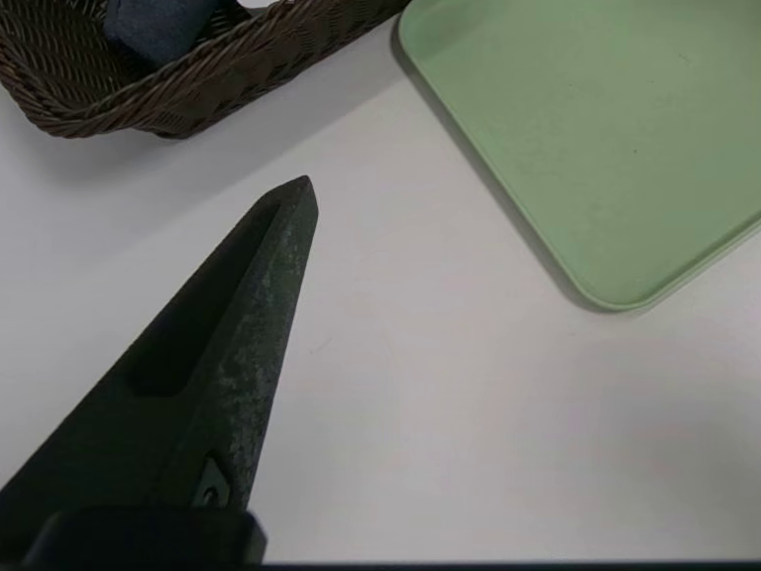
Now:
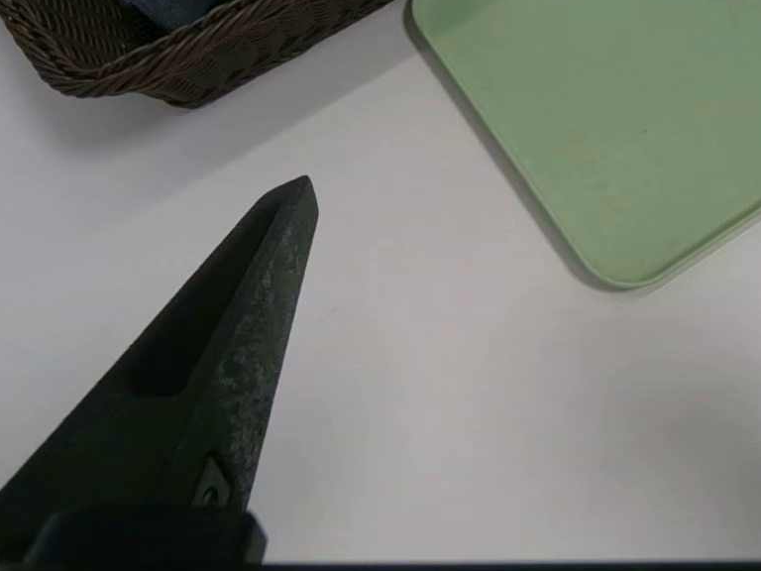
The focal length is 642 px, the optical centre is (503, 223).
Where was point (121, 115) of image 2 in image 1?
[111, 147]
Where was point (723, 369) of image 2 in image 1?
[718, 388]
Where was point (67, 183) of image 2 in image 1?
[59, 218]
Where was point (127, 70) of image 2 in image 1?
[115, 109]
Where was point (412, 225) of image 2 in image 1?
[405, 251]
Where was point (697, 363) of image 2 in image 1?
[691, 383]
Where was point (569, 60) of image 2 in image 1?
[557, 81]
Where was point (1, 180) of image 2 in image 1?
out of view
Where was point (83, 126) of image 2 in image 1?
[73, 159]
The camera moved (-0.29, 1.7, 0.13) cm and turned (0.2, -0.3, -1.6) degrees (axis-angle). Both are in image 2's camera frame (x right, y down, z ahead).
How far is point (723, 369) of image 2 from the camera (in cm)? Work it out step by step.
Match in image 1: (718, 388)
Lens distortion: small
Without the rotation = (718, 388) rotated by (-0.2, 0.3, 1.6) degrees = (717, 397)
Parallax in y = 397 - 369 = 28 px
Pixels from centre = 397 - 223 = 174 px
Depth = (focal length * move down - pixels from centre * move ahead) / parallax = (642 * 1.7 - 174 * 0.13) / 28 = (1091.4 - 22.62) / 28 = 1068.78 / 28 = 38.2 cm
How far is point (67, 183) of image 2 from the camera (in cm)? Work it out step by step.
Match in image 1: (59, 218)
Lens distortion: small
Without the rotation = (59, 218) rotated by (-0.2, 0.3, 1.6) degrees = (64, 208)
Parallax in y = 208 - 183 = 25 px
Pixels from centre = 208 - 223 = -15 px
Depth = (focal length * move down - pixels from centre * move ahead) / parallax = (642 * 1.7 - (-15) * 0.13) / 25 = (1091.4 - (-1.95)) / 25 = 1093.35 / 25 = 43.7 cm
